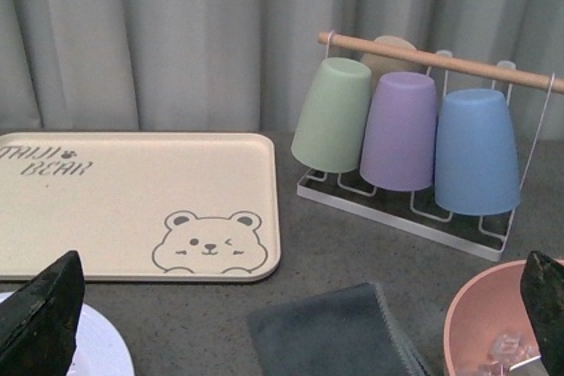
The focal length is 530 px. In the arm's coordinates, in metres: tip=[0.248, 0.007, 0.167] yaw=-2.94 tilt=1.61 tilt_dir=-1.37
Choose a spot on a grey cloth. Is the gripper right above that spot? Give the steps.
Grey cloth: at (348, 359)
Where the gripper would land: below the image
Error right in the image ≈ 0.065 m
Error up in the image ≈ 0.218 m
Image right, in the arm's axes = (cos(yaw), sin(yaw)) = (cos(-2.94), sin(-2.94)) = (-0.980, -0.200)
Image up, in the arm's axes = (-sin(yaw), cos(yaw)) = (0.200, -0.980)
Move = error right · image right + error up · image up = 0.065 · (-0.980, -0.200) + 0.218 · (0.200, -0.980) = (-0.020, -0.227) m
Goal = tip + move = (0.248, 0.007) + (-0.020, -0.227) = (0.228, -0.220) m
Length of the move = √((-0.020)² + (-0.227)²) = 0.228 m
Lined up (within 0.02 m)? 0.228 ≥ 0.02, so no
